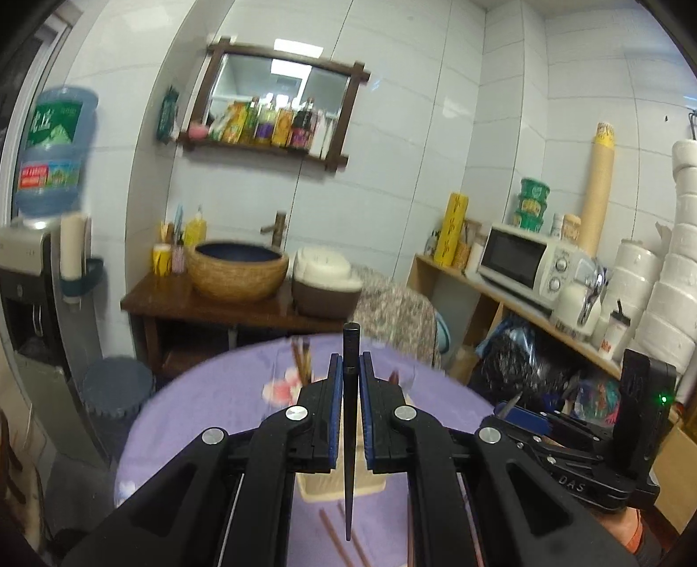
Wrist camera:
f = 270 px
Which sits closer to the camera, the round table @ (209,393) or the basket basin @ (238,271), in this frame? round table
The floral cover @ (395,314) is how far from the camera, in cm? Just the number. 94.8
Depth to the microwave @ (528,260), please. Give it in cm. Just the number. 87.6
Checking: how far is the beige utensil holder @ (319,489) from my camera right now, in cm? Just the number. 28.9
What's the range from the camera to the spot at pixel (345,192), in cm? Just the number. 123.7
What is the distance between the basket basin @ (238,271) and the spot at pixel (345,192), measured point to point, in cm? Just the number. 68.2
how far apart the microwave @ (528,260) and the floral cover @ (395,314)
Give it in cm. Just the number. 56.3
